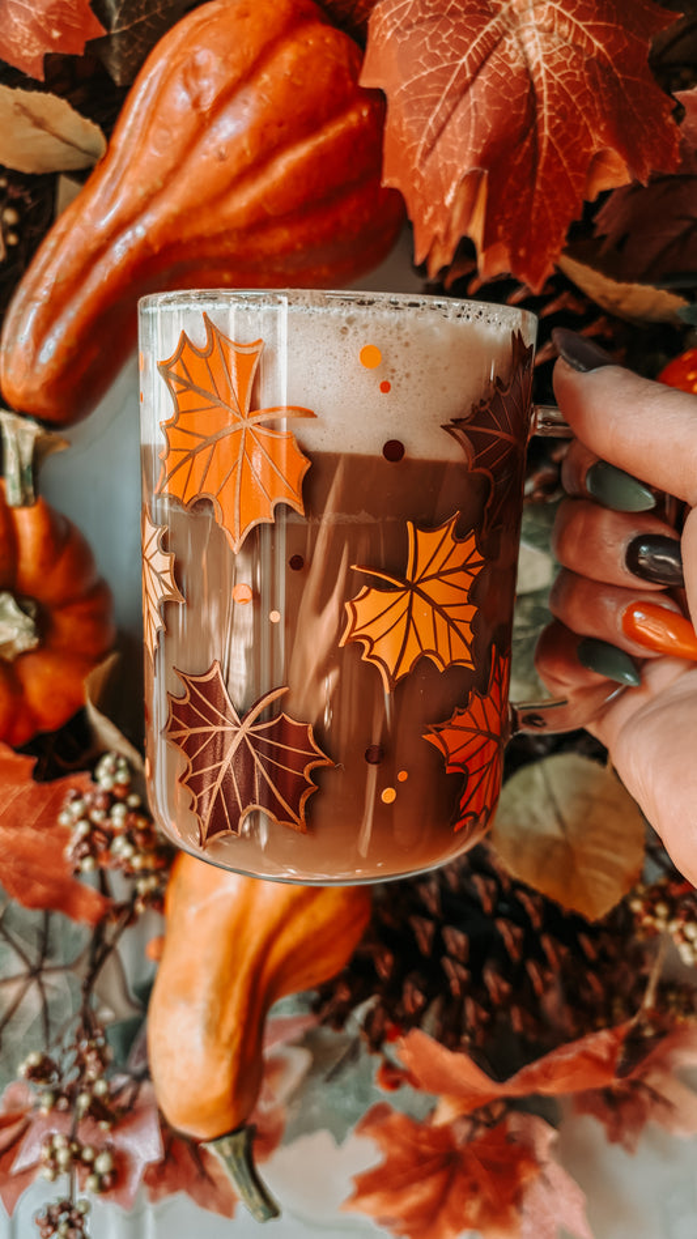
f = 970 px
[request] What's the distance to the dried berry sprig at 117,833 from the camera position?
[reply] 27.5 cm
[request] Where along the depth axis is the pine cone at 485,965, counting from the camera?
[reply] 28.7 cm
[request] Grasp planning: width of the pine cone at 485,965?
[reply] 6.5 cm
